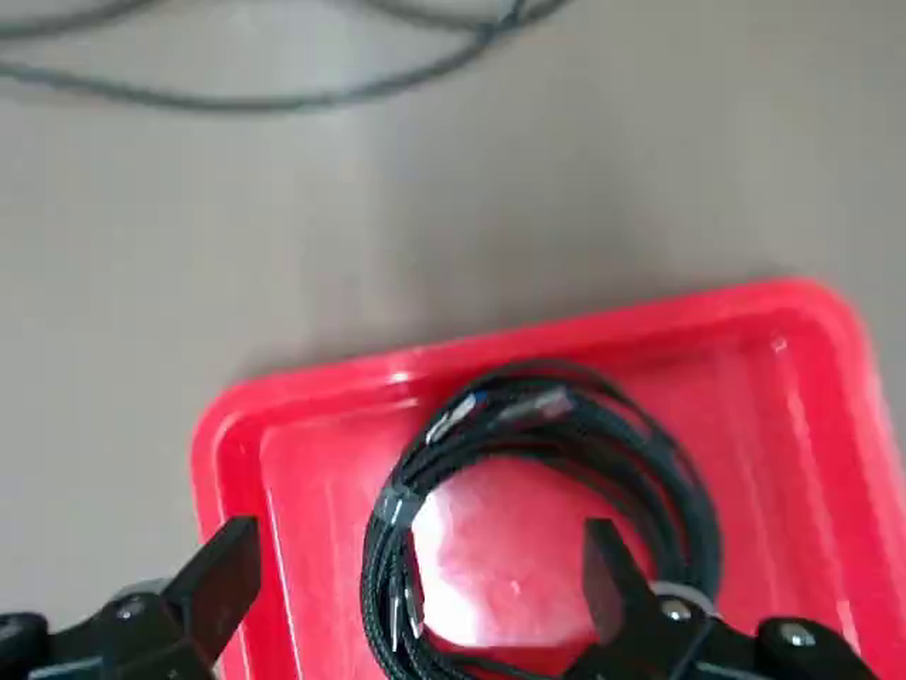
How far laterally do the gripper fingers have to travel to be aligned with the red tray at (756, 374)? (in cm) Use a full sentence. In the left-right direction, the red tray at (756, 374) is displaced from the claw by 16.7 cm to the right.
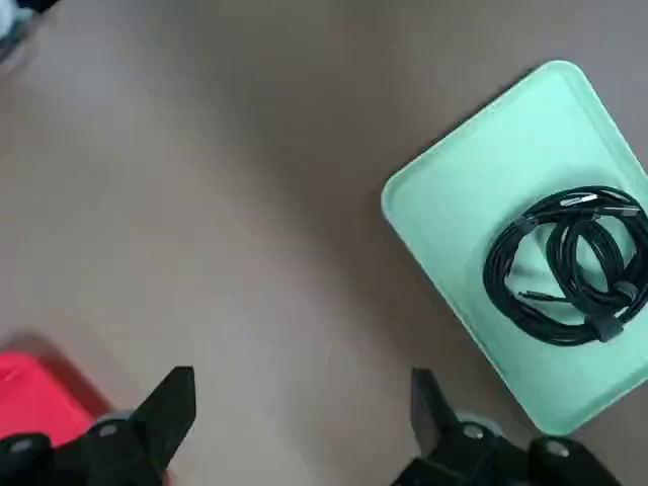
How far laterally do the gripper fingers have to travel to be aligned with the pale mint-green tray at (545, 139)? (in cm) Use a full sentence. In the left-right direction, the pale mint-green tray at (545, 139) is displaced from the claw by 24.7 cm to the right.
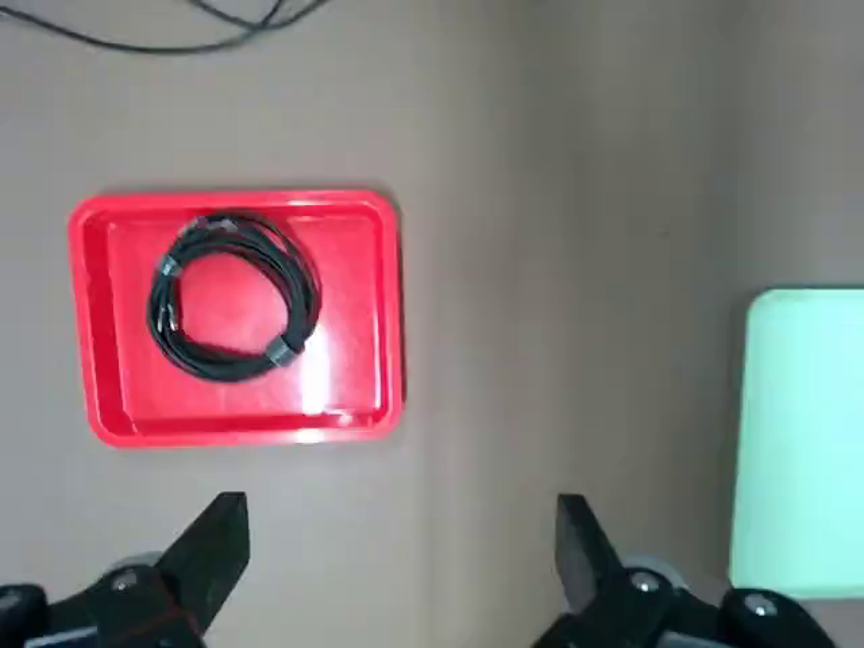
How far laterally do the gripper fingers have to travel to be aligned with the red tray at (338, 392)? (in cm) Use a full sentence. In the left-right direction, the red tray at (338, 392) is displaced from the claw by 10.7 cm to the left.
